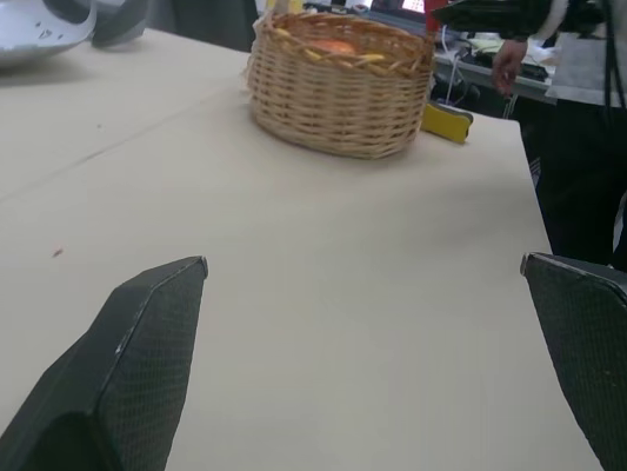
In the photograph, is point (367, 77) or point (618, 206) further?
point (618, 206)

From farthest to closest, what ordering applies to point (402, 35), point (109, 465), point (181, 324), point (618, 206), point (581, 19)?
point (618, 206), point (402, 35), point (581, 19), point (181, 324), point (109, 465)

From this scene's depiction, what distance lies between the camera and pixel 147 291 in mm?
74

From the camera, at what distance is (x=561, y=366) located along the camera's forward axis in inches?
3.39

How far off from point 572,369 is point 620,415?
0.043 feet

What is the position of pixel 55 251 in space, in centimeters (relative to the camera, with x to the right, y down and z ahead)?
(-15.6, 1.0, 28.0)

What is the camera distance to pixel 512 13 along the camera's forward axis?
0.398 metres

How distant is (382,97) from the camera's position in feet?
1.475

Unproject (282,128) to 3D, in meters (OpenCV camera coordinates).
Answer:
(-0.032, -0.110, 0.480)

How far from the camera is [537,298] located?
9.6cm

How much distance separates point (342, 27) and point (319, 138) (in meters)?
0.226

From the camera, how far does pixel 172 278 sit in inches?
3.26

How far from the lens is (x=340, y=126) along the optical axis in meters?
0.465

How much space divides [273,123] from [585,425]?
0.442 meters

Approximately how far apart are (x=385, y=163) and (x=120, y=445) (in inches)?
18.35

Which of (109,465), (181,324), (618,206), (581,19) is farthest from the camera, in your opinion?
(618,206)

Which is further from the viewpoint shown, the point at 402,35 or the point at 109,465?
the point at 402,35

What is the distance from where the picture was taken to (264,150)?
470 millimetres

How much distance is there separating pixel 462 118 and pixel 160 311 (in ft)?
1.954

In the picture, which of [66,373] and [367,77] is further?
[367,77]

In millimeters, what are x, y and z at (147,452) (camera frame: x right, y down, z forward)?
(-24, 31, 66)

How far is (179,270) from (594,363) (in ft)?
0.243

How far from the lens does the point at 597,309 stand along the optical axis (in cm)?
7.5
